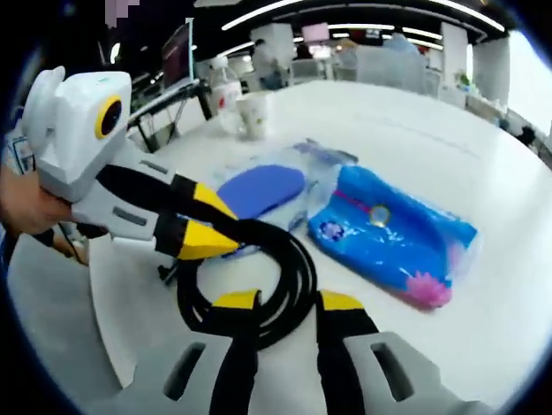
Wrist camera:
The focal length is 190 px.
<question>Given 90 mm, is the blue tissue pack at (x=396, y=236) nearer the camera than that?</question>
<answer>no</answer>
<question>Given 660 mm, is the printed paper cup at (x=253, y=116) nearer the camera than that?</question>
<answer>yes</answer>
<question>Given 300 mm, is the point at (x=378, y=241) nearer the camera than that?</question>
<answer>yes</answer>
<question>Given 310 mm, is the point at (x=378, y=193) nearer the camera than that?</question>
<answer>yes</answer>
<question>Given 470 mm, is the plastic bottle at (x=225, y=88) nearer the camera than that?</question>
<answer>yes</answer>
